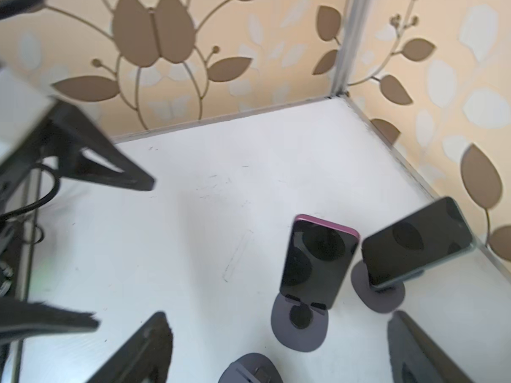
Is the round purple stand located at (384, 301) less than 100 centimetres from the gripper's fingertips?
yes

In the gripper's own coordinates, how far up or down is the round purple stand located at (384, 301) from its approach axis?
29.1 centimetres down

